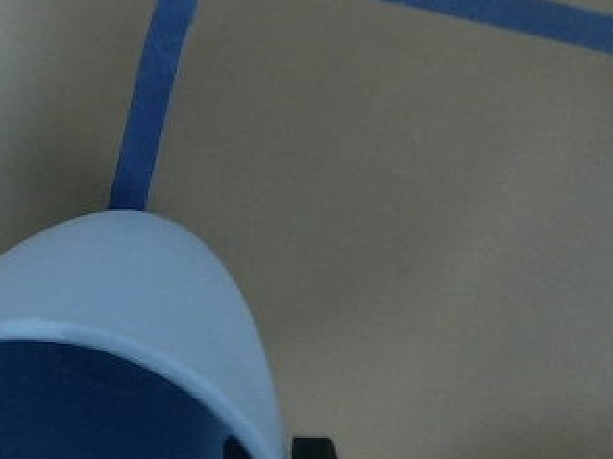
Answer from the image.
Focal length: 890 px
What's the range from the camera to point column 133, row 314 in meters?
0.139 metres
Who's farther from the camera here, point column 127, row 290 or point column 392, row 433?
Point column 392, row 433
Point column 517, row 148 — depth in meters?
0.247 metres
